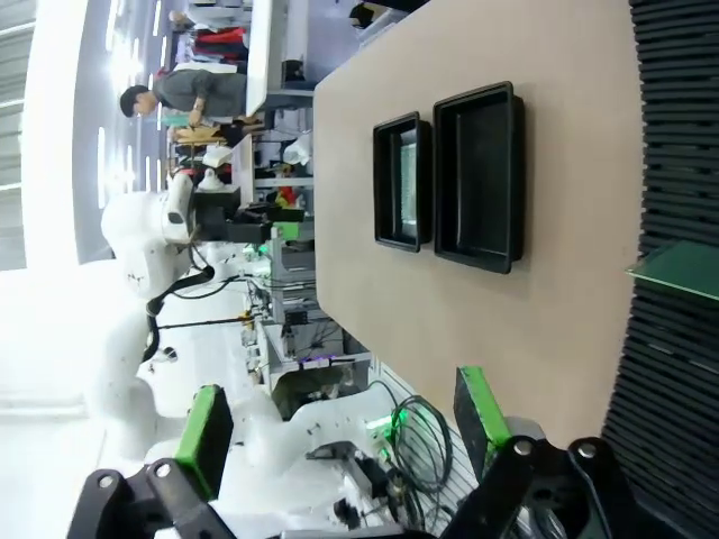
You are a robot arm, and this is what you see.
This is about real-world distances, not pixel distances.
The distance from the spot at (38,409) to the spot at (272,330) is 276.9 cm.
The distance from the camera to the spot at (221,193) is 58.2 cm.
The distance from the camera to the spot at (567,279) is 33.9 cm.
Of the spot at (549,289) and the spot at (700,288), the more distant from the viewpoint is the spot at (549,289).
